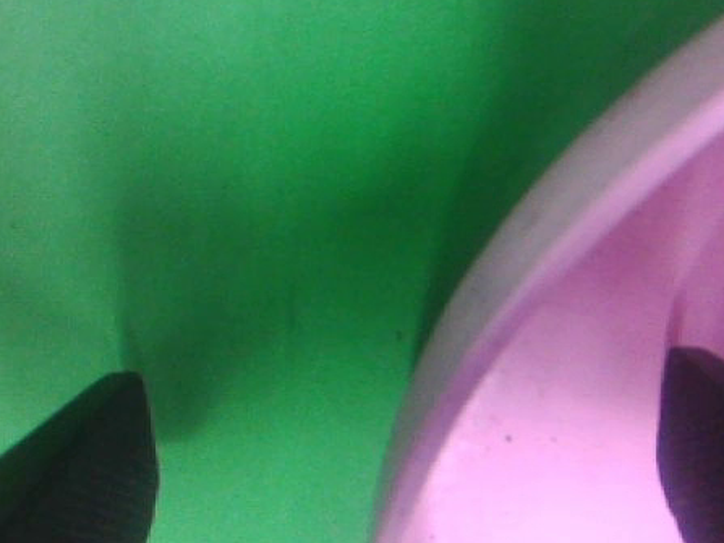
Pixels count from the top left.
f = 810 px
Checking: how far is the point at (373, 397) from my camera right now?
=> ~0.128 meters.
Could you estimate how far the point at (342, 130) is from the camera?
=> ~0.105 meters.
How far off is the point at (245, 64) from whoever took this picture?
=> ~0.099 meters.
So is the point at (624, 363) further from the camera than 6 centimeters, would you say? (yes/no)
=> Yes.
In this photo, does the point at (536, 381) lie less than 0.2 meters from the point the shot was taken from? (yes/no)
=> Yes.
